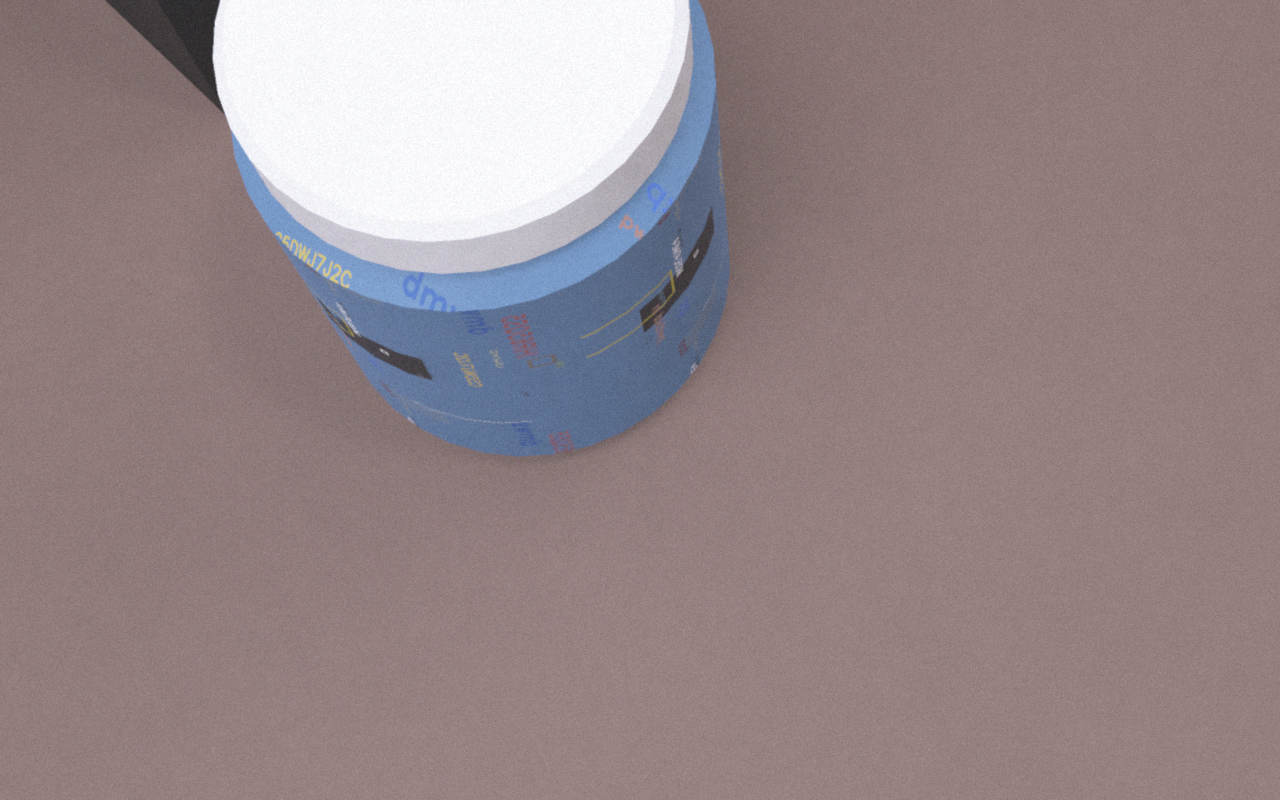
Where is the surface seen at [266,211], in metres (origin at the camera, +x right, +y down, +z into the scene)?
(-0.057, -0.029, 0.264)

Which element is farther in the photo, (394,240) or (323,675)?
(323,675)

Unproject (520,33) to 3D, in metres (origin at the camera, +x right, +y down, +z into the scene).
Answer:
(-0.017, -0.053, 0.249)

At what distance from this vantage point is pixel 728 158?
347mm

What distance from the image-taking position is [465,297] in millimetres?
256

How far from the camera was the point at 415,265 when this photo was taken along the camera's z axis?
25.0cm

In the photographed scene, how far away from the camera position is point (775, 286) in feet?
1.10

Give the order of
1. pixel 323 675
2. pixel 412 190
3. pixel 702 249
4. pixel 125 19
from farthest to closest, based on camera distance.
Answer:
1. pixel 125 19
2. pixel 323 675
3. pixel 702 249
4. pixel 412 190

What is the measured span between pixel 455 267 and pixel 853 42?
0.447ft

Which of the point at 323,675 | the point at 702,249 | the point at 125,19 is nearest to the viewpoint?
the point at 702,249

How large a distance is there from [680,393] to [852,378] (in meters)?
0.03

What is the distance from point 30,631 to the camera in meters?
0.33

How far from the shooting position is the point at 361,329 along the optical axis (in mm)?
278

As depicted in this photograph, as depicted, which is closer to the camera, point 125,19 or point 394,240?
point 394,240

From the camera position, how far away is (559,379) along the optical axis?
0.29 metres

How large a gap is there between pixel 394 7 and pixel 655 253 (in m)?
0.05

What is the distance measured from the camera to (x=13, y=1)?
0.37 metres

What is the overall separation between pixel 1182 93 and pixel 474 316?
0.539ft

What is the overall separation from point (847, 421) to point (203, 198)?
13.8cm

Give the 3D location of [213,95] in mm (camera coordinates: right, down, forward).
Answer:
(-86, -62, 351)

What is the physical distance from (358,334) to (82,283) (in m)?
0.09

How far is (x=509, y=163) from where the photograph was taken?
0.24m
